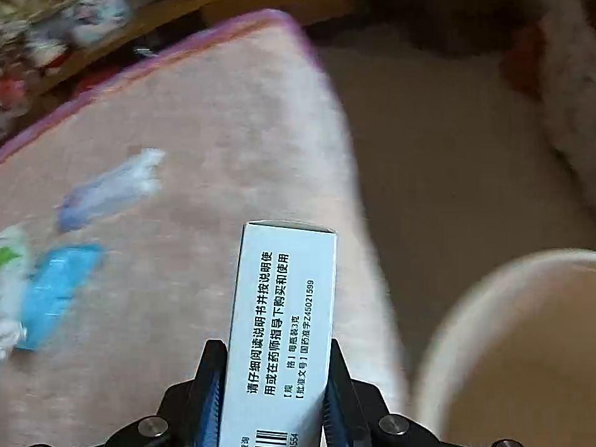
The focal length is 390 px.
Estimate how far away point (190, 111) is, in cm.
43.3
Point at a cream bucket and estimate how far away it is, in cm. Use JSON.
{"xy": [568, 386], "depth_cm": 34.2}
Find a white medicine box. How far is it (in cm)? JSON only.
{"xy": [278, 374], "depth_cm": 9.7}
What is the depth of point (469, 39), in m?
1.005
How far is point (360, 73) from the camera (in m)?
1.182
